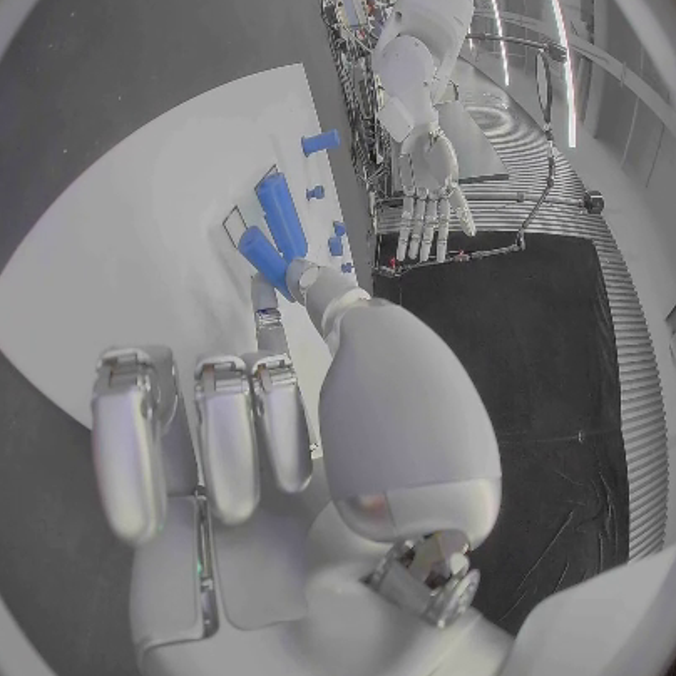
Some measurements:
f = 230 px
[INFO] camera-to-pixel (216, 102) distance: 4.6 inches.
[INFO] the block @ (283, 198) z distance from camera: 6.2 inches.
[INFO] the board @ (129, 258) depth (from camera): 3.1 inches.
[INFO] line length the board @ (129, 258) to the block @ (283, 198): 4.5 inches.
